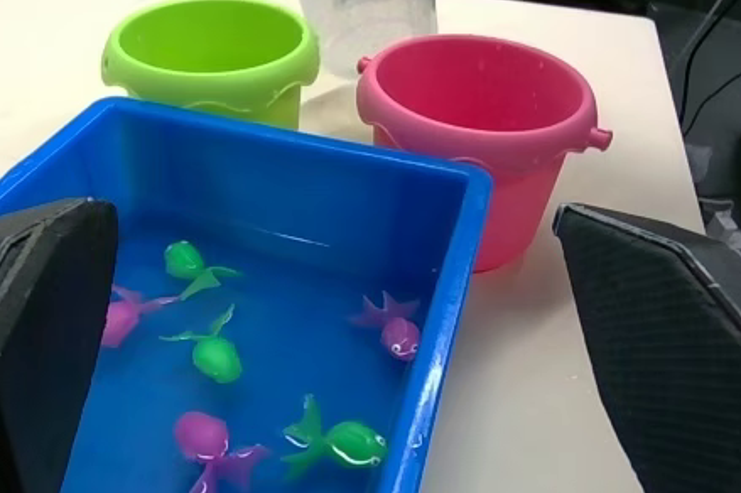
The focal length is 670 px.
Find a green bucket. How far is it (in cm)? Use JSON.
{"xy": [233, 58], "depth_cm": 41.5}
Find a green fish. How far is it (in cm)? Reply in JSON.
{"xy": [350, 443], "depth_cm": 24.6}
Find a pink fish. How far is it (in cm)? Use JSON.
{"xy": [399, 330], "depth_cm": 29.1}
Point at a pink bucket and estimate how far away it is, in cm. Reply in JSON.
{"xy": [497, 105], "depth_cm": 36.6}
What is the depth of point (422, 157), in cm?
29.0
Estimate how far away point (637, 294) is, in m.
0.079
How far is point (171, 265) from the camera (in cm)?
32.6
